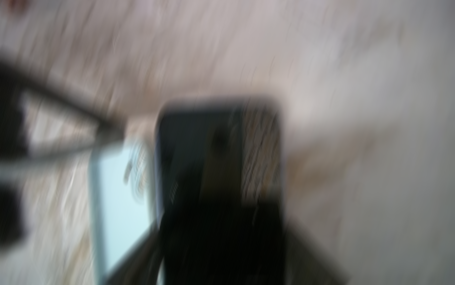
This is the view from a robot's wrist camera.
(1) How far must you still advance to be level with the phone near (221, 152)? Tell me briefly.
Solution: Approximately 14 mm.
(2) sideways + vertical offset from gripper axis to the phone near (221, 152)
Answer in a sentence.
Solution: The move is 0 mm left and 43 mm up.
